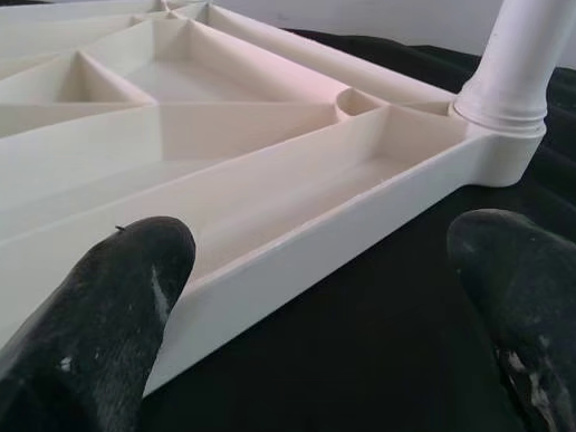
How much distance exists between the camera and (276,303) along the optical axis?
0.545ft

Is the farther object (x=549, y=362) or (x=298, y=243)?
(x=298, y=243)

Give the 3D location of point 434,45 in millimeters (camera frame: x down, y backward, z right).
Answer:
(-181, -469, 155)

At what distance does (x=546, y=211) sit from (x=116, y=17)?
321mm

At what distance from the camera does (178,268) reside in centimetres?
9.0

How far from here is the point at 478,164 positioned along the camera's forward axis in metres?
0.242

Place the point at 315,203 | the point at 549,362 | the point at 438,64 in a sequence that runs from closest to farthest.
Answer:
the point at 549,362, the point at 315,203, the point at 438,64

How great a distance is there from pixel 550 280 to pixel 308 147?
0.152 metres

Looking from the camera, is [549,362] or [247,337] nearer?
[549,362]

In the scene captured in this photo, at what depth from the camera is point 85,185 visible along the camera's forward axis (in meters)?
0.196

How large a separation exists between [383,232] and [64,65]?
198 millimetres

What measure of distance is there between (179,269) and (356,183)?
158 millimetres

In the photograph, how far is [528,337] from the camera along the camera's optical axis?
70mm

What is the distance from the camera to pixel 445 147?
248 millimetres

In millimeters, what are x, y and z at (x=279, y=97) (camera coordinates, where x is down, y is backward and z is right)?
(-76, -287, -5)

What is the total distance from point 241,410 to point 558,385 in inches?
3.78

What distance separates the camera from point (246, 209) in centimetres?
19.9

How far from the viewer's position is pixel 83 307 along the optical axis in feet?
0.206

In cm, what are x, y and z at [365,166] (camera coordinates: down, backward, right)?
(-2.7, -24.9, 4.3)

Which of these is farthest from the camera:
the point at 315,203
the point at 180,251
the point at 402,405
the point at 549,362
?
the point at 315,203

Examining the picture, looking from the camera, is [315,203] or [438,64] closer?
[315,203]

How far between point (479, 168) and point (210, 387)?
0.182 metres

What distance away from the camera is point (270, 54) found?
284 mm
